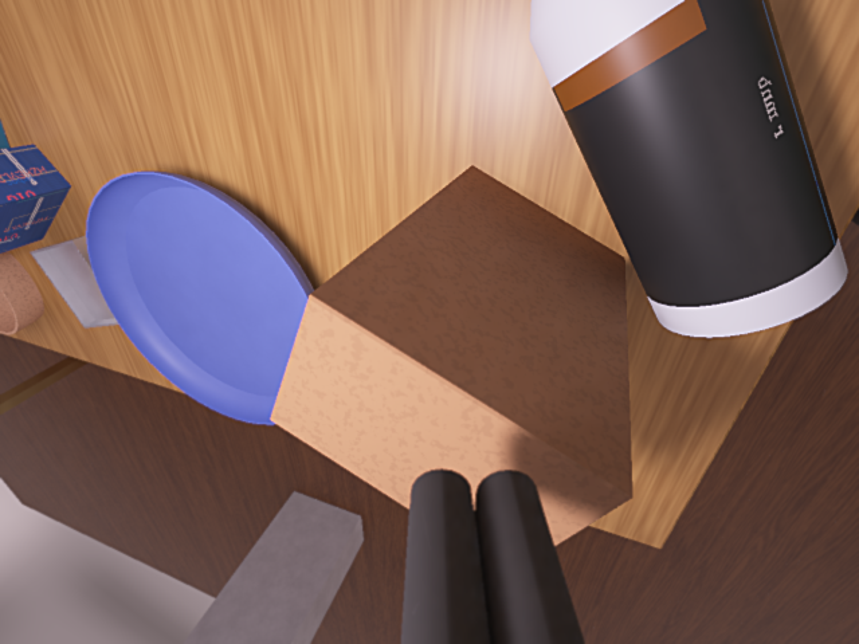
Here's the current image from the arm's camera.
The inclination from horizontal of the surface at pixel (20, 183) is 90 degrees.
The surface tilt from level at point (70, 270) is 1 degree.
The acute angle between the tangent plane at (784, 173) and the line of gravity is 52 degrees.
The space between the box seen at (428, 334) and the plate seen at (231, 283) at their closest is 86 mm.
